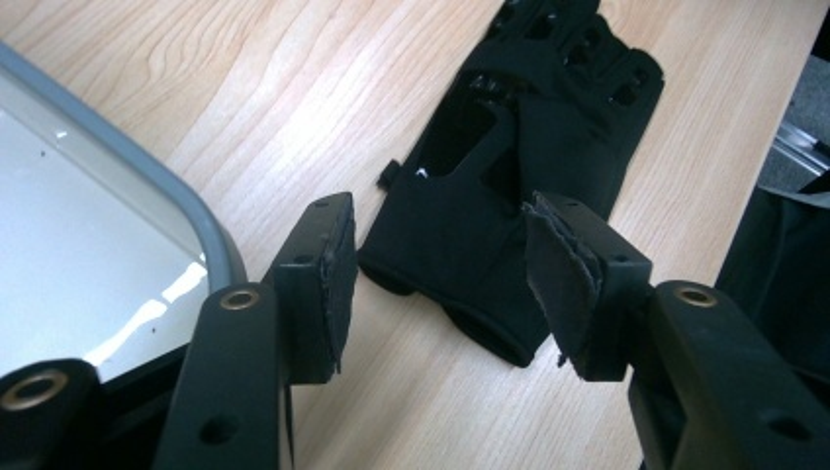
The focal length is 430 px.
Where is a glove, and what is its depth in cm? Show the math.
Location: (537, 124)
Edge pixels: (431, 121), (610, 210)
Size in pixels = sqrt((610 - 431)^2 + (210 - 121)^2) = 200 px
Real size: about 9.2 cm
Distance from the camera = focal length * real size / size in pixels = 430 * 9.2 / 200 = 19.8 cm
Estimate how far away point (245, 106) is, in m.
0.20
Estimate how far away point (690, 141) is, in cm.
22.6
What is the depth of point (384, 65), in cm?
22.0
